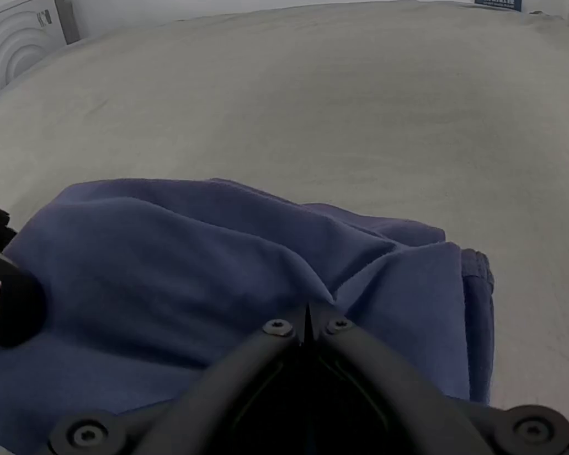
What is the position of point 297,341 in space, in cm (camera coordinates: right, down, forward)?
(0.3, 3.3, 8.8)

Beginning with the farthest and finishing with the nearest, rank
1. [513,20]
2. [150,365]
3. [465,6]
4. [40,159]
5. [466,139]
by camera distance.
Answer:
[465,6], [513,20], [40,159], [466,139], [150,365]

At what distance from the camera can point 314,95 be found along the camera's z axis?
285mm

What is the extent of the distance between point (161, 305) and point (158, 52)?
574mm

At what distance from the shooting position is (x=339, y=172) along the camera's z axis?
20.4 cm

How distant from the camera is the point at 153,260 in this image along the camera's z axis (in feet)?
0.43

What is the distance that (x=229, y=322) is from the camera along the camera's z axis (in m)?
0.13

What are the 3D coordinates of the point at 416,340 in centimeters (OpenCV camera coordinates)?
(4.5, 4.1, 10.1)

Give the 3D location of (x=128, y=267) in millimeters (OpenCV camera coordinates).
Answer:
(-69, 19, 129)

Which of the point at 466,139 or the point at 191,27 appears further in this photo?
the point at 191,27

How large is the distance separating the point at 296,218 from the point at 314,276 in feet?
0.10

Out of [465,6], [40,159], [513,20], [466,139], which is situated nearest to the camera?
[466,139]

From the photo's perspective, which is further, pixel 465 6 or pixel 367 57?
pixel 465 6

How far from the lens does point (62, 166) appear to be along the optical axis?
0.873 ft

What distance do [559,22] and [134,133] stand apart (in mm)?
983

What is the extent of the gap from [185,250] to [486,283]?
0.13 m

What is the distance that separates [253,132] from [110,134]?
16.7 cm

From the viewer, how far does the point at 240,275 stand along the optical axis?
0.423ft

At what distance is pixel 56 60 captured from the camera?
83.4cm

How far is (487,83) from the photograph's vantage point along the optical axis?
0.862ft

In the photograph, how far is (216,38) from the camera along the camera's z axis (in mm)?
531

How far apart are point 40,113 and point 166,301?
0.51 meters

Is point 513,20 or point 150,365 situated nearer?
point 150,365
